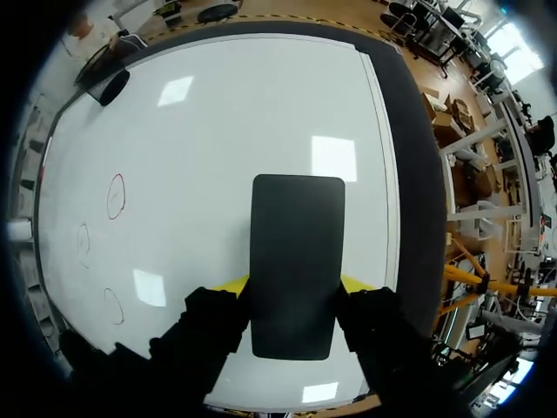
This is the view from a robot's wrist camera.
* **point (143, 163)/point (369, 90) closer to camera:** point (143, 163)
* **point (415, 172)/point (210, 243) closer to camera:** point (210, 243)
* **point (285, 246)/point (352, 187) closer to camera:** point (285, 246)
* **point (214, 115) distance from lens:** 17.2 cm
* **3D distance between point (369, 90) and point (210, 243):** 26.9 cm
